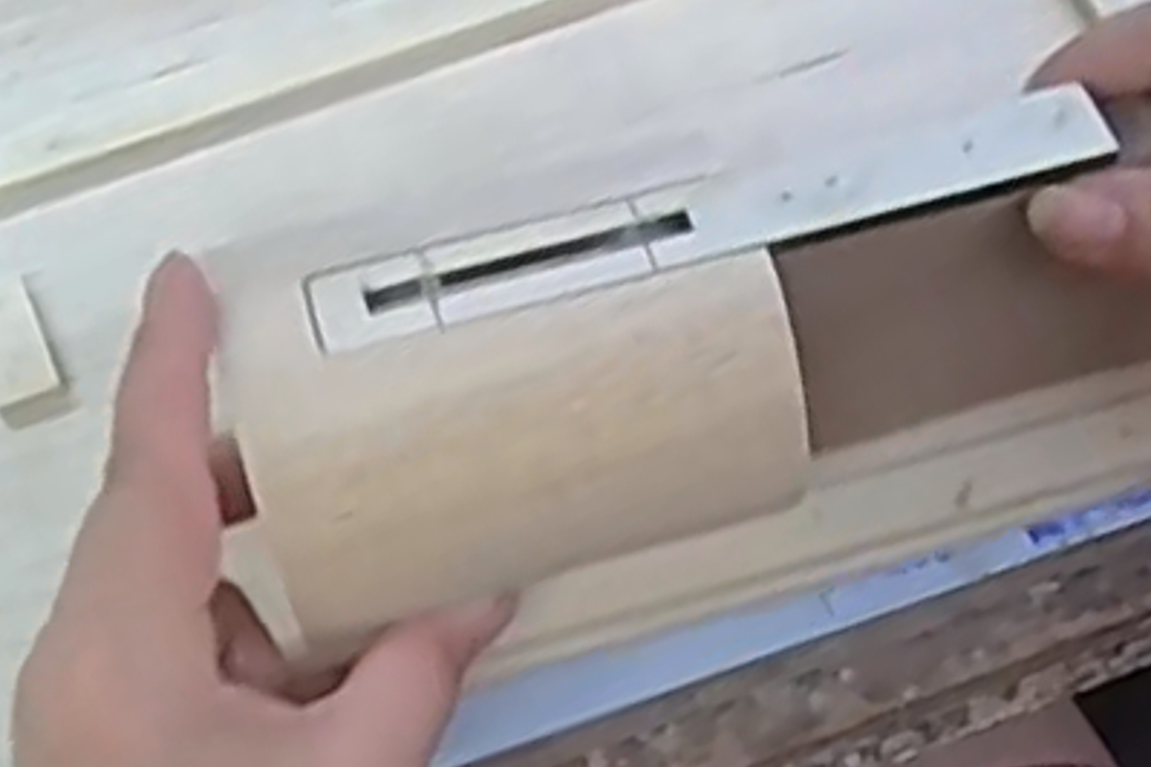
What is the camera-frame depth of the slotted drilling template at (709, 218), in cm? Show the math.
Edge pixels: (312, 324), (1106, 123)
True size across the view ≈ 14.9 cm
Apparent size = √((1106 - 312)² + (324 - 123)²) = 819 px
Focal length ≈ 1650 px
Depth = focal length · true size / apparent size = 1650 · 14.9 / 819 = 30.0 cm
